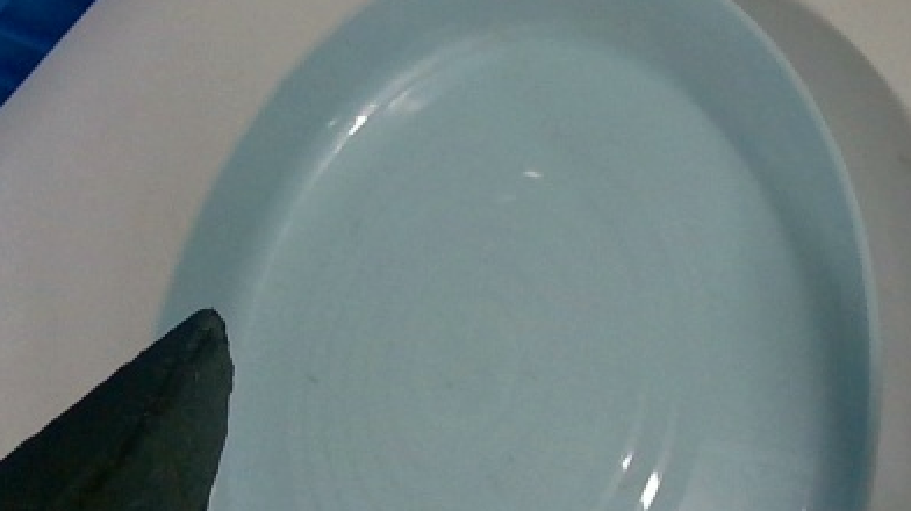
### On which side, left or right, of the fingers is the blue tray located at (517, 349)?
It's left for the blue tray located at (517, 349).

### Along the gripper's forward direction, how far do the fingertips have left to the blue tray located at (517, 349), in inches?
Roughly 2.6in ahead of the tips.

